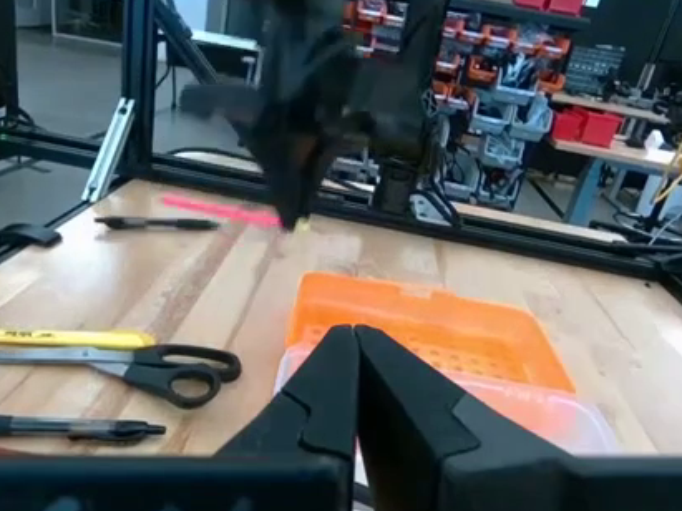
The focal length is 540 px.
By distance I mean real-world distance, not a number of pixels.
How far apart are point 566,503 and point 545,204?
3.61 metres

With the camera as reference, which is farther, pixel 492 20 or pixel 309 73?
pixel 492 20

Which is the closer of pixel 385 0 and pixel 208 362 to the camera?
pixel 208 362

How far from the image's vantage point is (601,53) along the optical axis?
3.62 metres

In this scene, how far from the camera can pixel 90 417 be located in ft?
1.06

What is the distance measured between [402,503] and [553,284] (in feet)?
2.05

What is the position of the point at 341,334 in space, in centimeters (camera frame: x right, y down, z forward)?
(0.0, 1.5, 10.0)

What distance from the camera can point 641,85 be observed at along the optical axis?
3858mm

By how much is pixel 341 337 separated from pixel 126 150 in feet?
2.24

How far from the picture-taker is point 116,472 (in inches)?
1.34

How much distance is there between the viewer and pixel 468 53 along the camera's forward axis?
214.2cm

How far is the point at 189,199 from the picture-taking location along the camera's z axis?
679mm

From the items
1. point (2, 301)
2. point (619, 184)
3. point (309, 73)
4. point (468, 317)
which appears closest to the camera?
point (309, 73)

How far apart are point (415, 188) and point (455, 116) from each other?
1.63 metres

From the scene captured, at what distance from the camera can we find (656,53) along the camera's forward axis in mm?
3862

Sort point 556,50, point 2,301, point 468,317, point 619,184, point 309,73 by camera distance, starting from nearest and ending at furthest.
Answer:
point 309,73
point 2,301
point 468,317
point 556,50
point 619,184

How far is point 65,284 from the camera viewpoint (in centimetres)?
45.0

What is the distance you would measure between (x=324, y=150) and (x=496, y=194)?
6.535 feet

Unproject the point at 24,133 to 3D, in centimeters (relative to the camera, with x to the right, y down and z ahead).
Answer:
(-45.6, -17.5, 73.9)

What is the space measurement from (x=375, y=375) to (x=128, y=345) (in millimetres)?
340

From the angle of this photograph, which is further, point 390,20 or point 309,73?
point 390,20

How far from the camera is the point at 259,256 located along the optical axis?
575 mm

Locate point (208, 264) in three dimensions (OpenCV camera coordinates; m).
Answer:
(-0.134, 0.009, 0.533)
